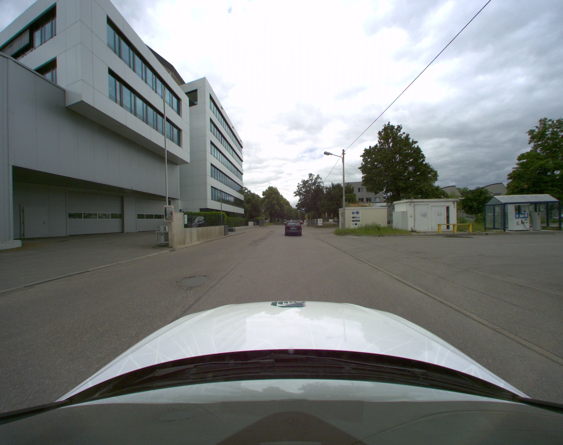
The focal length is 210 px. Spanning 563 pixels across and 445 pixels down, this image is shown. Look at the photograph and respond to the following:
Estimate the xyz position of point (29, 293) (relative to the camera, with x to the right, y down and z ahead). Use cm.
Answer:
(-558, 155, 459)

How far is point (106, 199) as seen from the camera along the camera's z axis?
1926cm

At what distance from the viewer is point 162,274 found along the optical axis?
245 inches

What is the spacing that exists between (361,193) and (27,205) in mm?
65142

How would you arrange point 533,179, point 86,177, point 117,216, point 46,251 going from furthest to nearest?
point 533,179 > point 117,216 > point 86,177 > point 46,251

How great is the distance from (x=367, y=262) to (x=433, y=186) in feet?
78.3

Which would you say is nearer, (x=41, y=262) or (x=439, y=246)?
(x=41, y=262)

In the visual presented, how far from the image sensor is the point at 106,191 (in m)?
19.0

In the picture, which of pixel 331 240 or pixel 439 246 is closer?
pixel 439 246

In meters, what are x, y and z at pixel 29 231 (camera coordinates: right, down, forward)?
(-17.79, 0.73, 14.64)

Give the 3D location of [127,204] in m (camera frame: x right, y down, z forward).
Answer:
(-15.50, -1.66, 20.63)

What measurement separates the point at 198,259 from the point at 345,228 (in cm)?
1559

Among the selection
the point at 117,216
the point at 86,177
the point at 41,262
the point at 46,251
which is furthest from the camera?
the point at 117,216

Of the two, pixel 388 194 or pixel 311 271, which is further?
pixel 388 194

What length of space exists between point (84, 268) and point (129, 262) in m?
1.34

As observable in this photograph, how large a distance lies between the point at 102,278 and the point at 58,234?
16.1 meters

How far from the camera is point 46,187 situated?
1548 cm

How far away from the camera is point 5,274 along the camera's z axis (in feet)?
19.7

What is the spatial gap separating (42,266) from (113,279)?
11.3 feet

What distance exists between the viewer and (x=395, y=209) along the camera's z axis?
894 inches

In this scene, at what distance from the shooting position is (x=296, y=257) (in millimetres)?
8978

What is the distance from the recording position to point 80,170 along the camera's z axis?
1376cm

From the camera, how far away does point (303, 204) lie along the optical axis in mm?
63889
